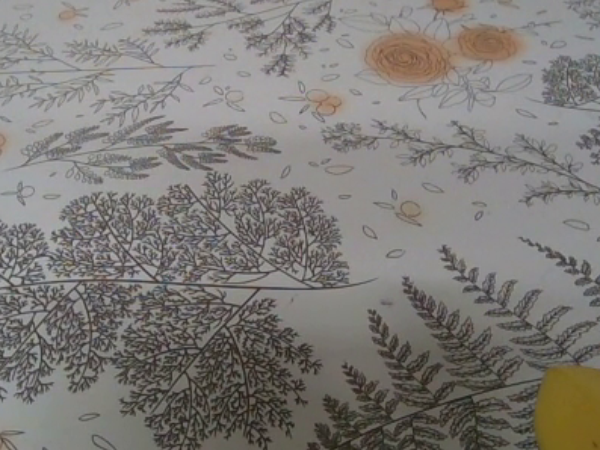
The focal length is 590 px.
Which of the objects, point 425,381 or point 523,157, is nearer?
point 425,381

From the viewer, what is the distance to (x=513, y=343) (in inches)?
7.70

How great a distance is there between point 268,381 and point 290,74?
0.148 m

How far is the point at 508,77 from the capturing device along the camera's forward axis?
0.277 metres

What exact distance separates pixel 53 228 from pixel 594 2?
0.962ft

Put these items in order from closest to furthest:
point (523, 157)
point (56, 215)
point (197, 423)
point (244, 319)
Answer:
point (197, 423) < point (244, 319) < point (56, 215) < point (523, 157)

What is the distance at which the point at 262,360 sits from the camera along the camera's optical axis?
0.188 m

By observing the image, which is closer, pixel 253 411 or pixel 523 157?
pixel 253 411

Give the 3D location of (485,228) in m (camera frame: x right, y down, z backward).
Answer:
(0.067, 0.001, -0.223)

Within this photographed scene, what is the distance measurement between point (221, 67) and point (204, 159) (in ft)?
0.200

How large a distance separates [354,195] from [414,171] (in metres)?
0.028

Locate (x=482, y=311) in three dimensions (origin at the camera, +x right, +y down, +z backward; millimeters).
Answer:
(59, 28, -202)

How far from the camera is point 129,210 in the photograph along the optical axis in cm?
22.1

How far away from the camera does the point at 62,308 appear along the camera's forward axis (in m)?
0.194

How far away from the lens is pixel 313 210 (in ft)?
0.737

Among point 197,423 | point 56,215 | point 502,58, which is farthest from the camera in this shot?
point 502,58

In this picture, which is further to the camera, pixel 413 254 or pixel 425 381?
pixel 413 254

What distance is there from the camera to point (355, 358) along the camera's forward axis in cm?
19.0

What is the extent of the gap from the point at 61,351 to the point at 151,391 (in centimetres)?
3.3

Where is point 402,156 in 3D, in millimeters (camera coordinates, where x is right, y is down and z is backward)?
(41, -28, -244)

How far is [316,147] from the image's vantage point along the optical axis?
0.804 ft

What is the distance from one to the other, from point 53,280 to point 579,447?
167mm

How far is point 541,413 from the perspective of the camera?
10.1cm
